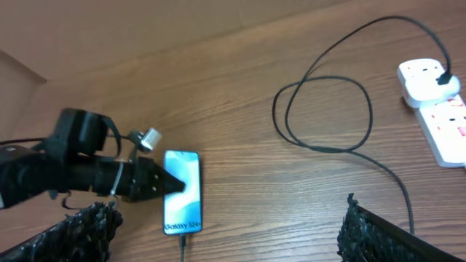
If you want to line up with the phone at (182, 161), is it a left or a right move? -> left
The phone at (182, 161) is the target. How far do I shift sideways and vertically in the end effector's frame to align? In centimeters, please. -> left 10.4, down 19.5
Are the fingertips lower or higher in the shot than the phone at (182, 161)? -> lower
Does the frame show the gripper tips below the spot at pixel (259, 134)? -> yes
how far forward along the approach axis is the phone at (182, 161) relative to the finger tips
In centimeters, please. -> 35.2
